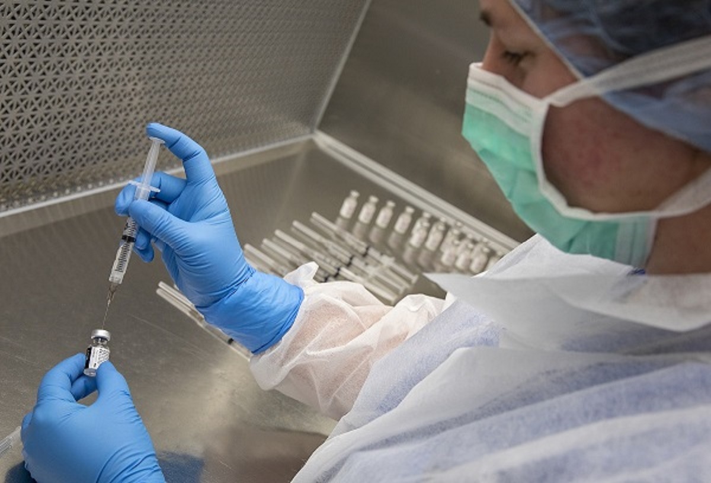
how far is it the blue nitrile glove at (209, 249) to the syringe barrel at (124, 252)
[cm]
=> 6 cm
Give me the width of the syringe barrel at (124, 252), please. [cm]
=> 1 cm
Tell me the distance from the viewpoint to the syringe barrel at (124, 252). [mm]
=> 913 mm
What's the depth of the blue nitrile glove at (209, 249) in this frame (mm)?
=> 915 mm
